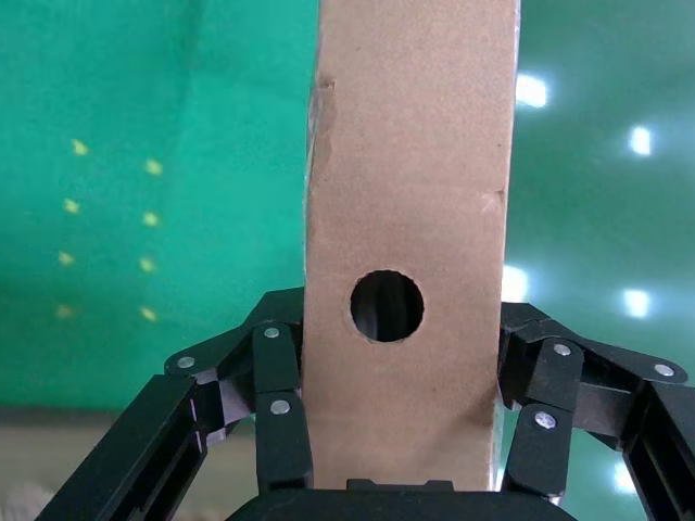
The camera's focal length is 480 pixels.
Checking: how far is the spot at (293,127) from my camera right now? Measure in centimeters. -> 55.7 cm
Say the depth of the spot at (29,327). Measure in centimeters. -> 44.9 cm
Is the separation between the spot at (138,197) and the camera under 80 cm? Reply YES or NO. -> YES
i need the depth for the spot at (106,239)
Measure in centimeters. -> 47.8 cm
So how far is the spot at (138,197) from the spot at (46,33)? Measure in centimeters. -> 18.0 cm
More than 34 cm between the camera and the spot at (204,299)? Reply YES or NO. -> YES
